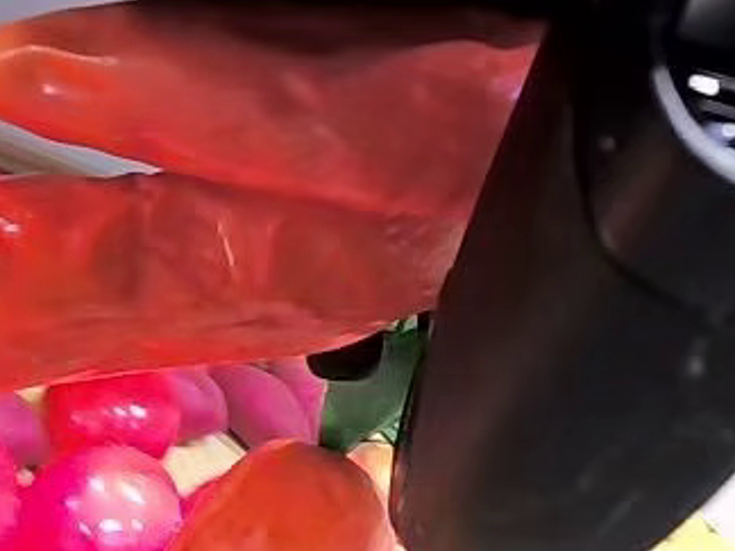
**Question:** Say the depth of the surface at column 695, row 452.
**Answer:** About 2.6 in.

**Question:** Find the distance between the surface at column 144, row 497 and the camera.
**Answer:** Estimated at 12.3 in.

**Question:** Can you tell how far the surface at column 470, row 490 is from the camera?
**Answer:** Close to 3.0 in.

**Question:** Range to the surface at column 391, row 191?
**Answer:** Around 3.3 in.

**Question:** Of the surface at column 572, row 345 and the surface at column 693, row 545, which sits deeper in the scene?
**Answer:** It's the surface at column 693, row 545.

**Question:** What's the depth to the surface at column 511, row 48?
**Answer:** It's about 3.0 in away.

